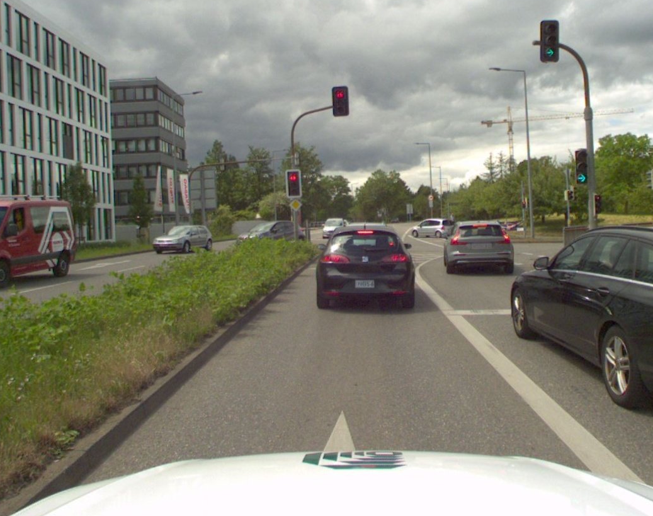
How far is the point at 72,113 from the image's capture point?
5319 cm

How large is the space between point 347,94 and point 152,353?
751 inches

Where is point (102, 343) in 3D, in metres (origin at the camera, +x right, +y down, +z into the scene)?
(-2.26, 0.84, 6.33)

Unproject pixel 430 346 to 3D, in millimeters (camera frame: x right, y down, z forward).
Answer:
(1268, 1046, 7426)

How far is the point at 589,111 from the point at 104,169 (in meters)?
53.8

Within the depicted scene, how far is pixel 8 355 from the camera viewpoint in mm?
5122

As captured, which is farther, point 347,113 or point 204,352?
point 347,113

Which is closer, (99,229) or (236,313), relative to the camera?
(236,313)

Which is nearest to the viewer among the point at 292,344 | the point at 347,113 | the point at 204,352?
the point at 204,352

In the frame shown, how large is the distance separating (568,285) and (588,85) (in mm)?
9913

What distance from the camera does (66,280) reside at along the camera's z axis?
17.8 m

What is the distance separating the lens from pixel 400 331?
27.9 feet

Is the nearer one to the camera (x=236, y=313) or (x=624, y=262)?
(x=624, y=262)

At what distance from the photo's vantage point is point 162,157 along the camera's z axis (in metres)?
79.9

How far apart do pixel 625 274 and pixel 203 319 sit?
5.21m

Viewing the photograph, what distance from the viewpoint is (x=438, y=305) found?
10843 mm

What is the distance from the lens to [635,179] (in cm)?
6552

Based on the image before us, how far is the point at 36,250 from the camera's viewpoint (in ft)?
57.1

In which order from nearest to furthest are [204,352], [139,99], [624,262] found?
[624,262], [204,352], [139,99]

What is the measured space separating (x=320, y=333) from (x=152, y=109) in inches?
3027

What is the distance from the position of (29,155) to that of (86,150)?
1071cm

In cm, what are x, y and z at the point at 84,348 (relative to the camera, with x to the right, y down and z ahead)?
(-229, 84, 593)

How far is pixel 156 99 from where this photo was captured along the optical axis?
79.3 m
